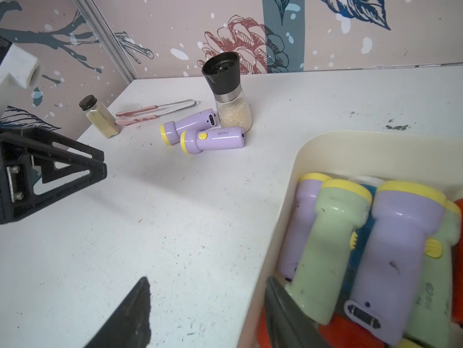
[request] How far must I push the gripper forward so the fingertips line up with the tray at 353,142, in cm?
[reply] 16
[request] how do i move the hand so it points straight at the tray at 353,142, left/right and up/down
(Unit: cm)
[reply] right by 17, up by 1
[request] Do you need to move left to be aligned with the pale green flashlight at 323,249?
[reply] No
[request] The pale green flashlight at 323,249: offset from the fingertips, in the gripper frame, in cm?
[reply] right by 10, down by 5, forward by 7
